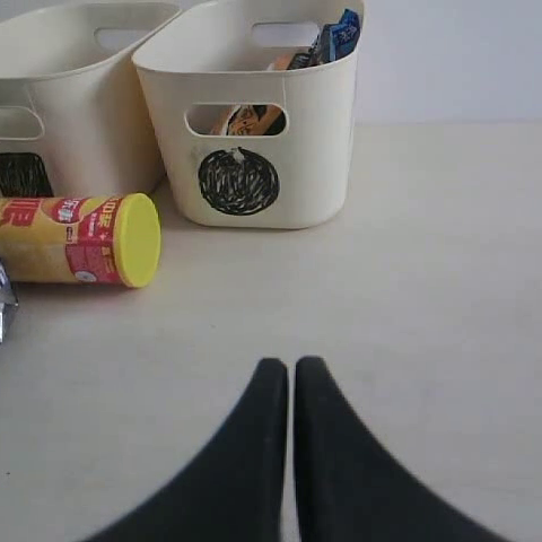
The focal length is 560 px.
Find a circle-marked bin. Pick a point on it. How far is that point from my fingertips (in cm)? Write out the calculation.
Where the fingertips would meet: at (294, 395), depth ≈ 12.0 cm
Circle-marked bin: at (297, 166), depth ≈ 44.3 cm
Ahead = object depth - fingertip depth = 44.3 - 12.0 = 32.3 cm
Right of the fingertips ≈ 0.1 cm
Down from the fingertips ≈ -9.6 cm
Distance = √(ahead² + right² + down²) = √(32.3² + 0.1² + (-9.6)²) = 33.7 cm
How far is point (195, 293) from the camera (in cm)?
42.6
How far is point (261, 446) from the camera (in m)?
0.08
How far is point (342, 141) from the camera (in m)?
0.46
